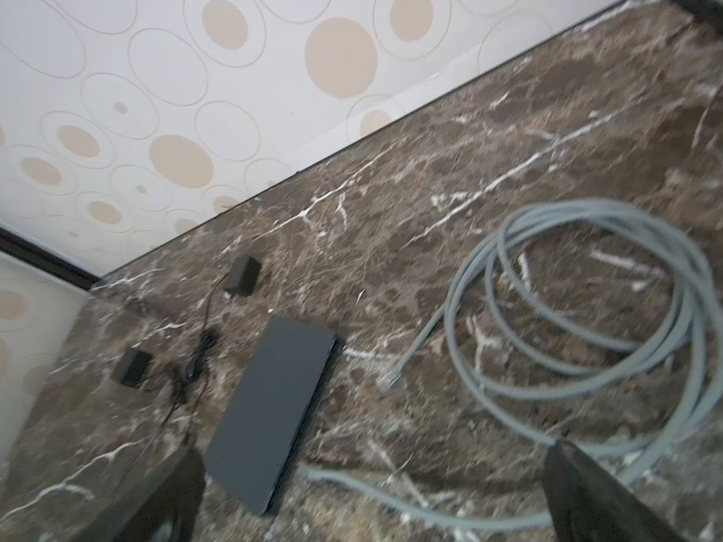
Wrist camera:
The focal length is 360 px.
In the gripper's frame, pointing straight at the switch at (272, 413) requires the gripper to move down.
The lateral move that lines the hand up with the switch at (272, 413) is 96 millimeters left.
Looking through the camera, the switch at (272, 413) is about 340 millimeters away.
